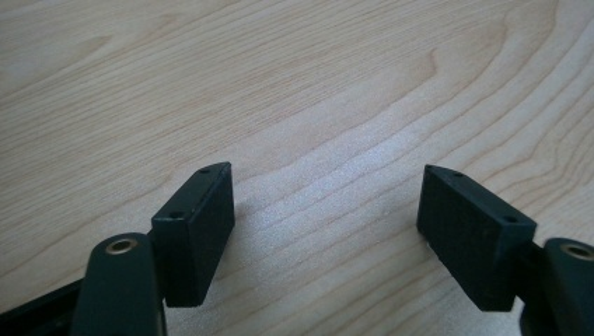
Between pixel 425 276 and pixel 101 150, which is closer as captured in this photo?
pixel 425 276

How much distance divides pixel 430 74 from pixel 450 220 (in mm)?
88

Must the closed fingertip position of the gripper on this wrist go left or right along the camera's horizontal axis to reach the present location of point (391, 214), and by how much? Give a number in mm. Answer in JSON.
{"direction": "right", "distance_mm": 23}

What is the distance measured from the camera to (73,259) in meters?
0.099

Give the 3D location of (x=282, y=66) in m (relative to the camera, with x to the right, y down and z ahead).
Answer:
(-0.006, -0.047, 0.142)

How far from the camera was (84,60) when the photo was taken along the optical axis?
0.144 m

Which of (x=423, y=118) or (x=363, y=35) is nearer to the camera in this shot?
(x=423, y=118)

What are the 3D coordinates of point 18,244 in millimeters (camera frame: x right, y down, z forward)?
(-93, 26, 101)

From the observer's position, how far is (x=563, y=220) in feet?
0.346

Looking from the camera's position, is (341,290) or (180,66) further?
(180,66)

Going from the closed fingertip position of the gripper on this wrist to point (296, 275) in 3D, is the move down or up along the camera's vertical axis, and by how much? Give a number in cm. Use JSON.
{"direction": "down", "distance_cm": 2.8}

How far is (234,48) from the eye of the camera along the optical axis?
14.8 centimetres

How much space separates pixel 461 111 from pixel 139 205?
0.134 metres

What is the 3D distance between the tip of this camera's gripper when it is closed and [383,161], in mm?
25

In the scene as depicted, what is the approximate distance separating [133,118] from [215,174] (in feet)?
0.224

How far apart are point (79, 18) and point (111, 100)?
0.066 m

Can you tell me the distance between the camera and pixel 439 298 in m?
0.093

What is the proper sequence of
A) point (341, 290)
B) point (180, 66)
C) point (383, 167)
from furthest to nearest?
point (180, 66) → point (383, 167) → point (341, 290)

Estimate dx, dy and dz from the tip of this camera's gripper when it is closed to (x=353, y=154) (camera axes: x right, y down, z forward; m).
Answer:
(0.012, -0.012, 0.006)

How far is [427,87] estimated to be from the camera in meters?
0.136

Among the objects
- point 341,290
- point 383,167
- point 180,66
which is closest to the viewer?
point 341,290

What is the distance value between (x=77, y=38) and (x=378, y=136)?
0.511ft

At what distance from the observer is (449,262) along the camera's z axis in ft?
0.255

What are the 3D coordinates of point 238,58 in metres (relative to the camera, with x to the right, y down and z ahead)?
(-0.027, -0.052, 0.145)

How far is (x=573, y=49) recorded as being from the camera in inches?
5.85

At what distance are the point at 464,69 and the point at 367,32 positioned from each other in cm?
5.0

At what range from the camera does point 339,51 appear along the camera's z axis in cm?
14.7
